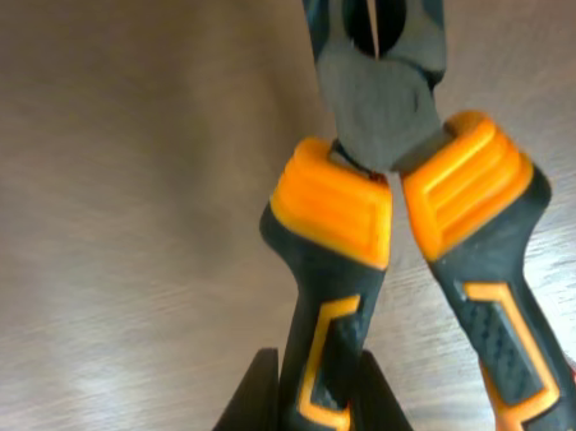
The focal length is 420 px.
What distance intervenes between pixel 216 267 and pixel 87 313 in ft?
0.19

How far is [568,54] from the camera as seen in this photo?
0.412 feet

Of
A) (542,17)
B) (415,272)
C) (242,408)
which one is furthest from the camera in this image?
(415,272)

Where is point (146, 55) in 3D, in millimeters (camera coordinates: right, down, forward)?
(-44, -50, 132)

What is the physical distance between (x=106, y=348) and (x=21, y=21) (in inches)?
4.87

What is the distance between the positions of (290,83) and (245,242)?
59 millimetres

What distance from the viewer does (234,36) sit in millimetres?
129

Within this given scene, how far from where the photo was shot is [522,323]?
6.7 cm

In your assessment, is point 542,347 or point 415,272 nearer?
point 542,347

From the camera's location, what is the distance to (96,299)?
0.547 ft

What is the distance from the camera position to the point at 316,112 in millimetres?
136

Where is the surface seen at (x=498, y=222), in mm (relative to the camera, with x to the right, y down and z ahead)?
(33, 1, 64)

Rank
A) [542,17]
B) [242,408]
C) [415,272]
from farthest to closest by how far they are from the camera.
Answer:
[415,272]
[542,17]
[242,408]

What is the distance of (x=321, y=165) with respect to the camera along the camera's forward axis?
7.1cm

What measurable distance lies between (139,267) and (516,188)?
0.447 feet

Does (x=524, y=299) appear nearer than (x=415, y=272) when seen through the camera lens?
Yes

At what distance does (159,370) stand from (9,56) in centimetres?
12.9

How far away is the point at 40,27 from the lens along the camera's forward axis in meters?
0.13

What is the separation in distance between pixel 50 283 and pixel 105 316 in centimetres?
2.4

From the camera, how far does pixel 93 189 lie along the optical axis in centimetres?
15.0

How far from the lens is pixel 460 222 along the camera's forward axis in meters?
0.07

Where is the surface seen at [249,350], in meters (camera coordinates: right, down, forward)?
(-0.016, 0.056, 0.173)

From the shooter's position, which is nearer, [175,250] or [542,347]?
[542,347]
